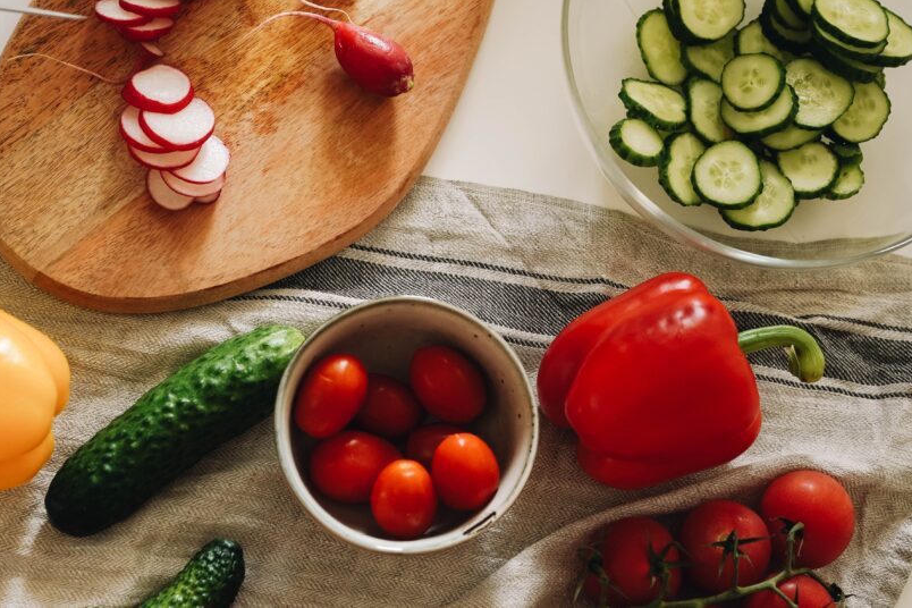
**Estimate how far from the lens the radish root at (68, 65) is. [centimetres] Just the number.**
70.1

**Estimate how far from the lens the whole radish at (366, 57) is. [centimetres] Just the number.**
69.1

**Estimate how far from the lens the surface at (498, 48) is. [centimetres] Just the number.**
73.6

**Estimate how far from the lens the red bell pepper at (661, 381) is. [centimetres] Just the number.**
65.6

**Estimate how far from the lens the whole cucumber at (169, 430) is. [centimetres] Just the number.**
66.2

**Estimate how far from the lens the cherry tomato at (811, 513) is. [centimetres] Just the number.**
67.4

